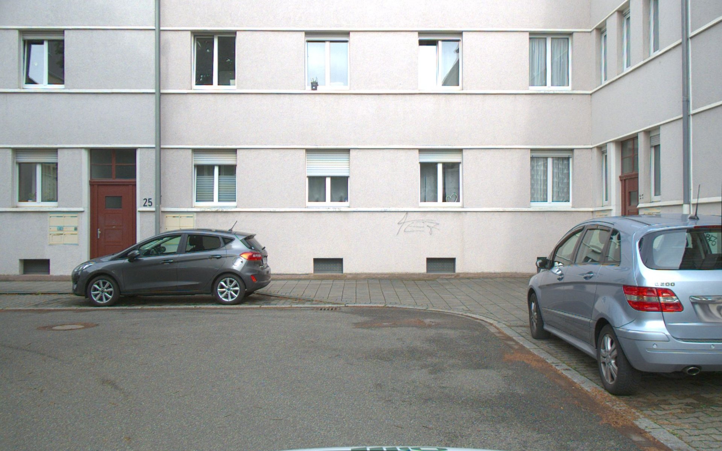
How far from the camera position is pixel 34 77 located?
1733 cm

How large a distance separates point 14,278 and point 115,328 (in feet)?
28.8

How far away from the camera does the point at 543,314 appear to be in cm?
806

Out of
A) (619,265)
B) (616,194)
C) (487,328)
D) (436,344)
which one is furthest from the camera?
(616,194)

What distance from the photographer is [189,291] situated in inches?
478

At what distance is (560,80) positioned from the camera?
16.7 meters

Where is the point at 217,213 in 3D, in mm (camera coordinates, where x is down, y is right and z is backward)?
(-222, -3975, -16169)

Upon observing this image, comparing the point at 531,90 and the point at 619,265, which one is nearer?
the point at 619,265

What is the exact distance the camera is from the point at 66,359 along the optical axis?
22.7 ft

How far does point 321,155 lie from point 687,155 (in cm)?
880

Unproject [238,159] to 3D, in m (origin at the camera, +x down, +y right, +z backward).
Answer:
(-1.58, -3.41, -16.17)

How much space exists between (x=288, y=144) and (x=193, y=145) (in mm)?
2512

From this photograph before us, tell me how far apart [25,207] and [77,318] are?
7.42m

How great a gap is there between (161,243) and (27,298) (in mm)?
3173

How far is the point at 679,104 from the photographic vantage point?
39.4ft

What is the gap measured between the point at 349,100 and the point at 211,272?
20.9ft

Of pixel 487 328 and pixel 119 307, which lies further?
pixel 119 307

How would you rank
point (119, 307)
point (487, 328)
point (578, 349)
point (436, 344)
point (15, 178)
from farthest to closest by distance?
point (15, 178)
point (119, 307)
point (487, 328)
point (436, 344)
point (578, 349)

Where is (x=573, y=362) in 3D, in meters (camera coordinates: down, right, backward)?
(1.49, 2.29, -6.74)

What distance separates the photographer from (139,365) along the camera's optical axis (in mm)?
6652

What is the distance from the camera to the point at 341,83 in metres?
16.6

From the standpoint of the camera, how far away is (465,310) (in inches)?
437
